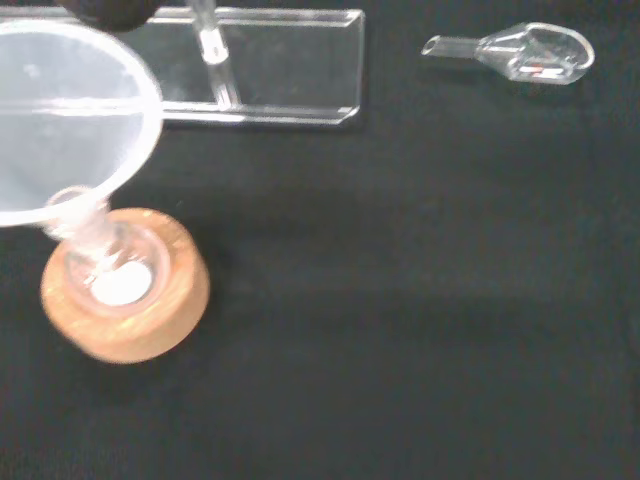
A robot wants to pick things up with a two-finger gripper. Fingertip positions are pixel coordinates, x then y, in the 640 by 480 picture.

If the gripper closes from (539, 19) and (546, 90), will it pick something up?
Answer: Yes

